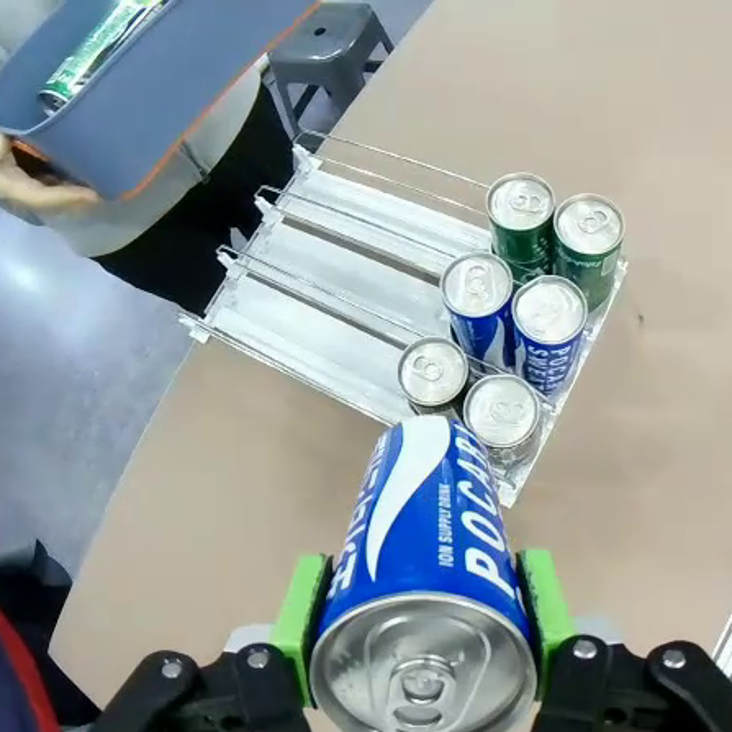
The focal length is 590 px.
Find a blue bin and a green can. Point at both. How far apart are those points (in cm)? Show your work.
Blue bin: at (126, 122), depth ≈ 33.8 cm
Green can: at (590, 221), depth ≈ 40.8 cm
Difference across the image ≈ 33.1 cm
Depth difference = 40.8 - 33.8 = 7.0 cm
Distance = √(difference across the image² + depth difference²) = √(33.1² + 7.0²) = 33.8 cm
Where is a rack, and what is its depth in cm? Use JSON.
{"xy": [328, 293], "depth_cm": 58.3}
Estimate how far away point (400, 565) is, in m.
0.118
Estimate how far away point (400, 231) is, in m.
0.588
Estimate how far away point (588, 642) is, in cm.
10.3
